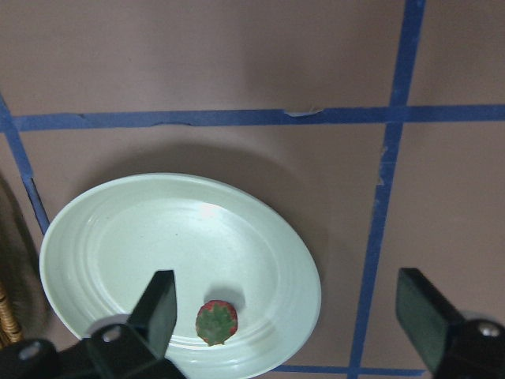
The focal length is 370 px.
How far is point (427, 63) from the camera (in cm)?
19.6
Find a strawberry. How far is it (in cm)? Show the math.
Pixel: (216, 319)
Endpoints: (200, 337), (232, 305)
Size in pixels = √((232 − 200)² + (337 − 305)²) = 45 px
Actual size ≈ 3.2 cm
Depth = focal length × actual size / size in pixels = 370 × 3.2 / 45 = 26.3 cm
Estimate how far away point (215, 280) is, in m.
0.276
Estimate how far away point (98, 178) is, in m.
0.245
